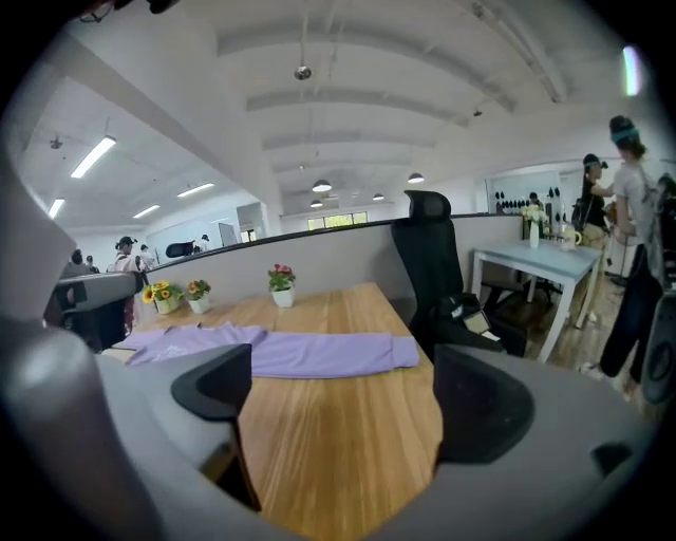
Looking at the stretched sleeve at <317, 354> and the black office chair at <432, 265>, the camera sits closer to the stretched sleeve.
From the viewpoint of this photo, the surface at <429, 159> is 4.47 m away.
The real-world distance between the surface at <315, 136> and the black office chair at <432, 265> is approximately 4.34 m.
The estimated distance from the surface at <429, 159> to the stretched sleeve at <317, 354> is 6.70 m.
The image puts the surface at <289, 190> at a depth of 5.63 m.
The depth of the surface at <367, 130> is 3.27 m.
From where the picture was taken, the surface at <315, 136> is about 3.32 m away.
